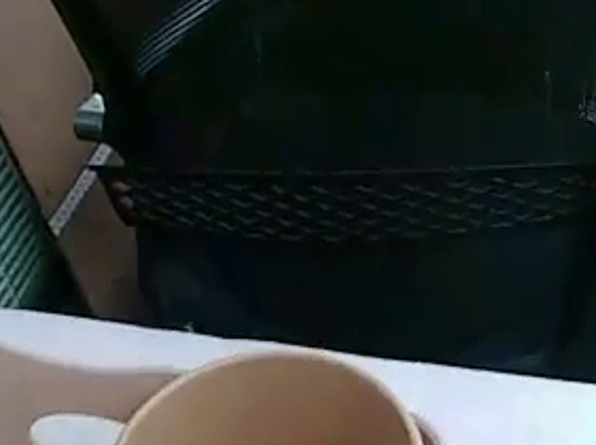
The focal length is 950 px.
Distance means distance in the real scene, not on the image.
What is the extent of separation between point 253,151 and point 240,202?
5.7 centimetres

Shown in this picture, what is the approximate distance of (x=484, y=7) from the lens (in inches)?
21.85

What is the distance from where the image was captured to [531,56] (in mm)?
590

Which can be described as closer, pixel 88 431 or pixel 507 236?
pixel 88 431

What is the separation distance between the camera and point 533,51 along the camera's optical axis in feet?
1.922

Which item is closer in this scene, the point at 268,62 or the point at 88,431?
the point at 88,431

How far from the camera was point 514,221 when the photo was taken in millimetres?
733

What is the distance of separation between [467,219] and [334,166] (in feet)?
0.369

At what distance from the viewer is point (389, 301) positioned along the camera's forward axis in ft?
2.617

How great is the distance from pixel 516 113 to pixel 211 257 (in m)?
0.324

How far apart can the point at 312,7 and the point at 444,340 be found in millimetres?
339

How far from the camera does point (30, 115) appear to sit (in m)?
1.247

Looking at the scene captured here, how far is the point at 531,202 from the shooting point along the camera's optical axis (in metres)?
0.717

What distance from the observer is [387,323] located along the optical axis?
2.667 ft

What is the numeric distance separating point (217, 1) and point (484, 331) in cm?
35.9

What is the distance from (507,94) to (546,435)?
0.270m

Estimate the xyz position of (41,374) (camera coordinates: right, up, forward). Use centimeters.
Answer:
(-7.6, -4.5, 29.0)

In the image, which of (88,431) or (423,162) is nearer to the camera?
(88,431)

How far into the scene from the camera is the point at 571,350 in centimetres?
79.8

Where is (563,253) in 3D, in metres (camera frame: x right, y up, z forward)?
(0.212, -0.024, 0.753)

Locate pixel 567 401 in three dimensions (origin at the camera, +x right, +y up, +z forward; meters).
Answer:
(0.128, -0.085, 0.440)
